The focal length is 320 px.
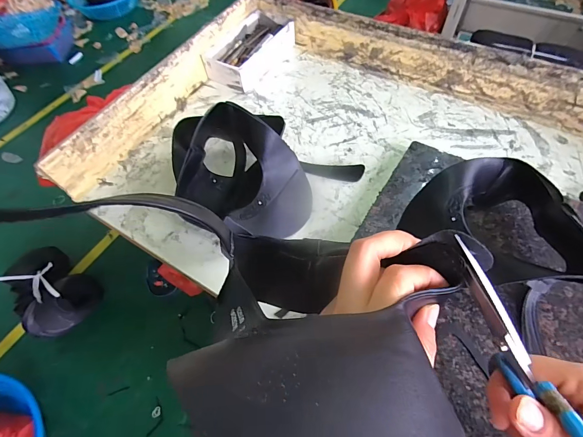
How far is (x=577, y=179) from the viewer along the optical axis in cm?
48.5

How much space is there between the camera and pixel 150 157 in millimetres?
572

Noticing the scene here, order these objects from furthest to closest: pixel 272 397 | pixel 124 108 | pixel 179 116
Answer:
pixel 179 116
pixel 124 108
pixel 272 397

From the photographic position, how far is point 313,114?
0.60 metres

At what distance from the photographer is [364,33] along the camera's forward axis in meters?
0.63

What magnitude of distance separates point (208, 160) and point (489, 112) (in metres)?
0.51

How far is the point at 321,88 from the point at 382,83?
122 millimetres

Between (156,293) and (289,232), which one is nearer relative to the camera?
(289,232)

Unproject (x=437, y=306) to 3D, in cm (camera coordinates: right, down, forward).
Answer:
(9.3, 5.6, 20.3)

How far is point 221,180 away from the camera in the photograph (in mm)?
498

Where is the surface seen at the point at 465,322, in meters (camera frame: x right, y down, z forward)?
(0.198, 0.118, 0.365)

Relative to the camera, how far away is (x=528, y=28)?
5.779 ft

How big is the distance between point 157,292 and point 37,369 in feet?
1.87

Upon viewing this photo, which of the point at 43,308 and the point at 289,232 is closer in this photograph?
the point at 289,232

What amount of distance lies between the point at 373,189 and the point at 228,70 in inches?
14.63

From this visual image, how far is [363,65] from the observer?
2.204 ft

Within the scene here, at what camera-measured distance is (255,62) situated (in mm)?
650

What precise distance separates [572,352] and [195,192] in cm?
50.0

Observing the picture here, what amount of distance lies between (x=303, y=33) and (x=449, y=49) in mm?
309

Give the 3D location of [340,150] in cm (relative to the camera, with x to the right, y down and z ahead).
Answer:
(8.4, -11.6, 54.5)

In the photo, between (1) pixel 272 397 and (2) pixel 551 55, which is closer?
(1) pixel 272 397

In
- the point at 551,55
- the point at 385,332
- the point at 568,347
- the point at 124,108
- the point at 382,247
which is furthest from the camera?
the point at 551,55

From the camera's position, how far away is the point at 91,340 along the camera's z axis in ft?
4.22
